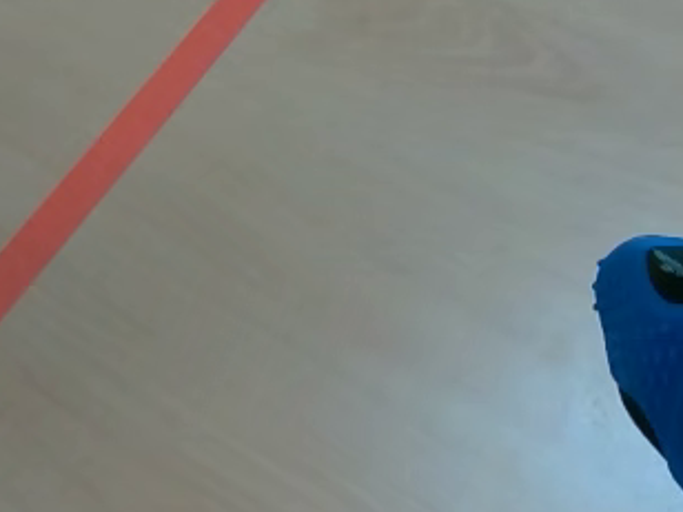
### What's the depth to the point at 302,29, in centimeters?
39.2 cm

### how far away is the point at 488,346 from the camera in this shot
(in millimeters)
321 mm

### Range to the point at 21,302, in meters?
0.334 m

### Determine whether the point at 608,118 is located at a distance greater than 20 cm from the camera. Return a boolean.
True

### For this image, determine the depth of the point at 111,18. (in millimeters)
399 mm

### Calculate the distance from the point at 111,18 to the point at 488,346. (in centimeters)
22.9 cm

